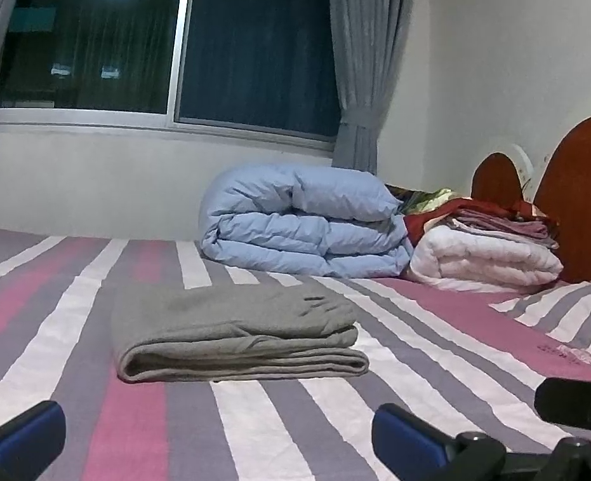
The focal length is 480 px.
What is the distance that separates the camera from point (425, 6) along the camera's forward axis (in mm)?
2226

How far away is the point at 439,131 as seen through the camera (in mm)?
2163

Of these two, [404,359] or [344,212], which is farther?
[344,212]

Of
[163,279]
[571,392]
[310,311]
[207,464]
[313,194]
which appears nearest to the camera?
[571,392]

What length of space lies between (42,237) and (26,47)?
3.654ft

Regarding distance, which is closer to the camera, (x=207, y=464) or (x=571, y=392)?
(x=571, y=392)

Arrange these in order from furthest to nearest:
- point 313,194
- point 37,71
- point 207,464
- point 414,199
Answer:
point 37,71 → point 414,199 → point 313,194 → point 207,464

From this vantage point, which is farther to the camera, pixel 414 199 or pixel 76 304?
pixel 414 199

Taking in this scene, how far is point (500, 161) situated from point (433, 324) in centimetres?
111.8

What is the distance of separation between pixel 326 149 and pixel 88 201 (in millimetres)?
1130

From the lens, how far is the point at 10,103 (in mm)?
1752

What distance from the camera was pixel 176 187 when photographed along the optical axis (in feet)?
6.54

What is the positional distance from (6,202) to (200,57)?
109.4cm

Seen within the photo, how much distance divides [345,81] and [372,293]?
1.38 meters

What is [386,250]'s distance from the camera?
4.045 feet

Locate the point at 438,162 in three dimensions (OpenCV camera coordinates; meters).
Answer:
(0.693, -0.378, 2.164)

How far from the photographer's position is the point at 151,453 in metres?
0.29

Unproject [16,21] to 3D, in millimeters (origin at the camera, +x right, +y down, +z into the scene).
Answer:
(-1234, -1066, 1711)

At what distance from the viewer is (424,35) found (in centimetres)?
223.3

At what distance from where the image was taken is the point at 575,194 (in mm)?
1281

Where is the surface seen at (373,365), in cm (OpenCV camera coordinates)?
(9.7, 14.8, 54.6)

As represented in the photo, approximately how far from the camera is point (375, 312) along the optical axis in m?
0.81

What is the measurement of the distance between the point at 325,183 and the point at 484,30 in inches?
51.60
